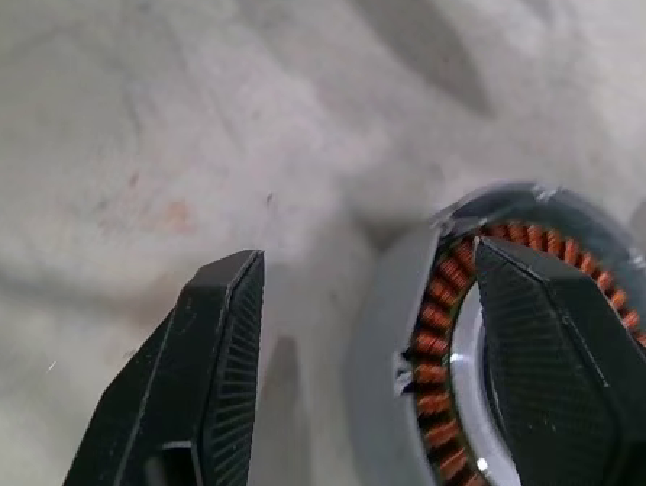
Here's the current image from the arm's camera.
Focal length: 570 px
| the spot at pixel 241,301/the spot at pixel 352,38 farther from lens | The spot at pixel 352,38 |
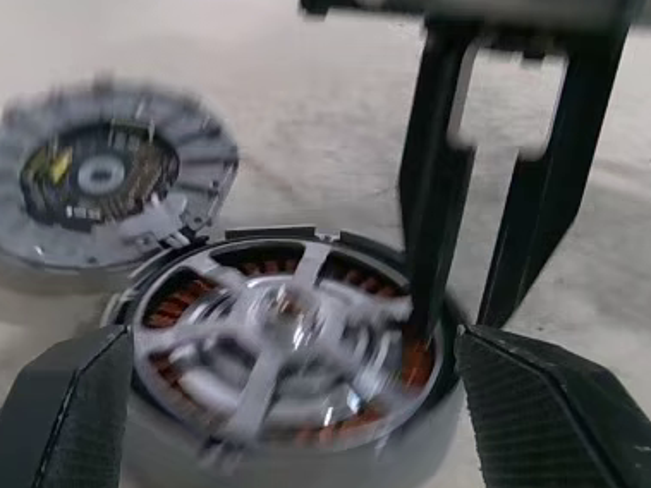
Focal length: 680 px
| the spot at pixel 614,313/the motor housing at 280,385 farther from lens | The spot at pixel 614,313 |
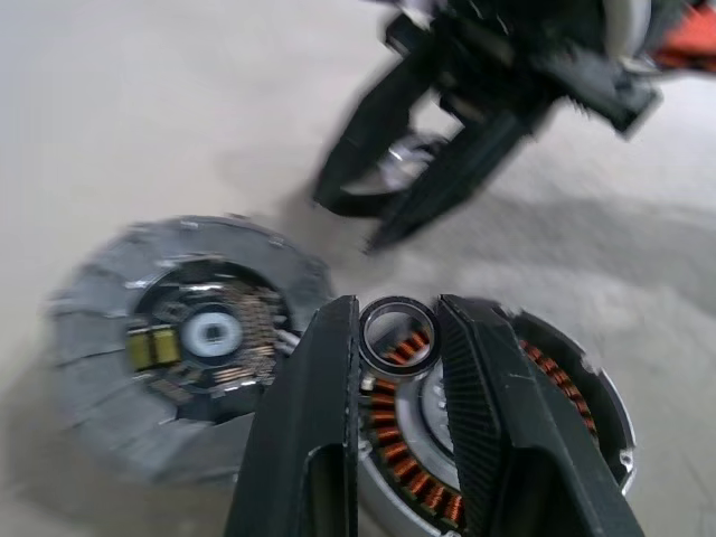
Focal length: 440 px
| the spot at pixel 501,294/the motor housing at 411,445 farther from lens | The spot at pixel 501,294 |
